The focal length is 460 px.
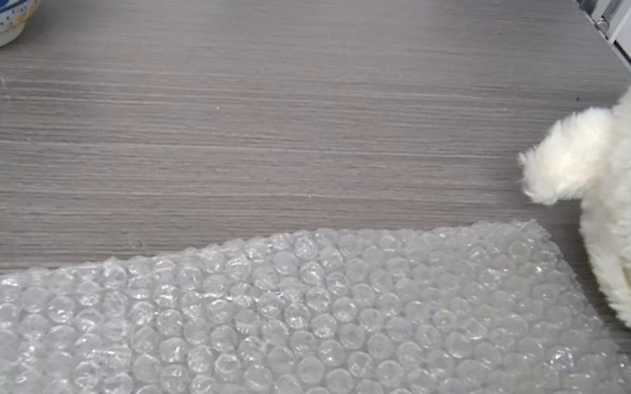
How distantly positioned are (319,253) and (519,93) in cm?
18.1

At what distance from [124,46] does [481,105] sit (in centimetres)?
21.2

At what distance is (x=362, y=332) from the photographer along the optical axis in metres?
0.161

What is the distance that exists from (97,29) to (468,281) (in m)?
0.257

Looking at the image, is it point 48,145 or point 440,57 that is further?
point 440,57

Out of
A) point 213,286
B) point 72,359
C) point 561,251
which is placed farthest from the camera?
point 561,251

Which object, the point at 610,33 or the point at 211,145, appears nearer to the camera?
the point at 211,145

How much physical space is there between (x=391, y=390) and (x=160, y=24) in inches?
10.11

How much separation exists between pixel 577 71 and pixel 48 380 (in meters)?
0.343

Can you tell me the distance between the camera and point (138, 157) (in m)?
0.218

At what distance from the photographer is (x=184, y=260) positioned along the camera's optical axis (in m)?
0.176

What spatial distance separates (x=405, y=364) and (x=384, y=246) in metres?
0.050

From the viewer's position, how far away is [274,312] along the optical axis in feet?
0.532

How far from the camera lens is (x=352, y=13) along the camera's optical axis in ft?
1.132

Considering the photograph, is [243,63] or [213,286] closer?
[213,286]

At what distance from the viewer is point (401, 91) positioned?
28.4 centimetres

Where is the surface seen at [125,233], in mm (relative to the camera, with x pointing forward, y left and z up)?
(184, 79, -14)

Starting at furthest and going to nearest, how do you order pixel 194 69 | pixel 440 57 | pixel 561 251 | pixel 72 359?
pixel 440 57, pixel 194 69, pixel 561 251, pixel 72 359

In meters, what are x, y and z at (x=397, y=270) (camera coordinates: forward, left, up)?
(0.184, -0.032, -0.028)

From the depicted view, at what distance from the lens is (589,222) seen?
0.632 ft

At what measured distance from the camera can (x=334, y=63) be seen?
0.298 meters

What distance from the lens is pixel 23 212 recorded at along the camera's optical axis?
0.607ft

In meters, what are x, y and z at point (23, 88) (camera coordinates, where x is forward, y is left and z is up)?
(0.244, 0.156, 0.053)
